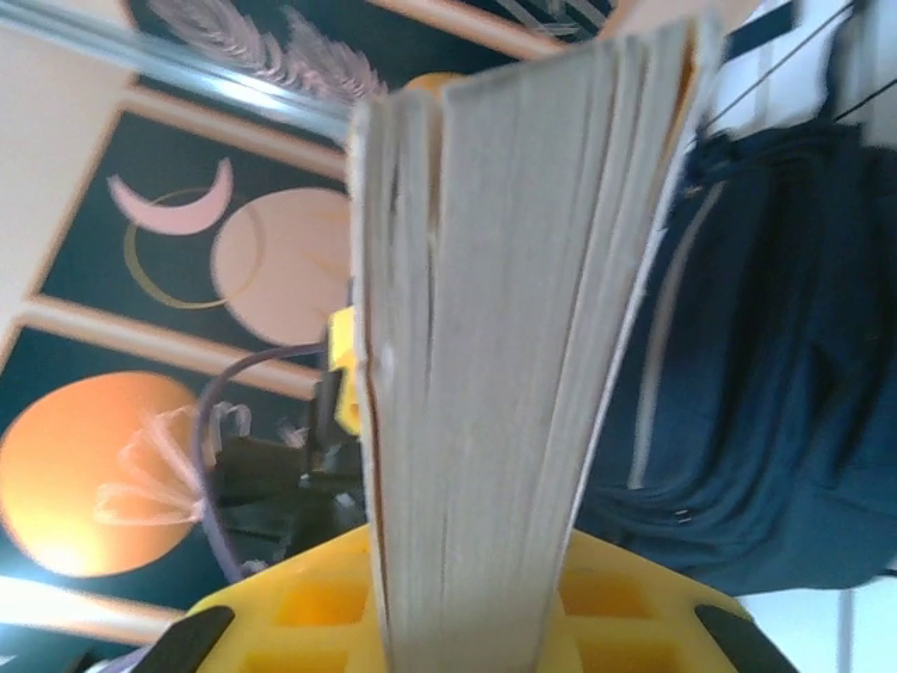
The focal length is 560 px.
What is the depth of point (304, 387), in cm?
80.4
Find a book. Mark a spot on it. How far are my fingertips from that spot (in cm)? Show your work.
Where the fingertips would meet: pixel (460, 546), depth ≈ 9.3 cm
Book: pixel (512, 195), depth ≈ 4.6 cm
Forward = object depth − fingertip depth = 4.6 − 9.3 = -4.7 cm
Right of the fingertips ≈ 0.3 cm
Down from the fingertips ≈ -4.6 cm
Total distance = √(forward² + right² + down²) = √((-4.7)² + 0.3² + (-4.6)²) = 6.6 cm
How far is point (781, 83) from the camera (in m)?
0.464
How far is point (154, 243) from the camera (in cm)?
79.9
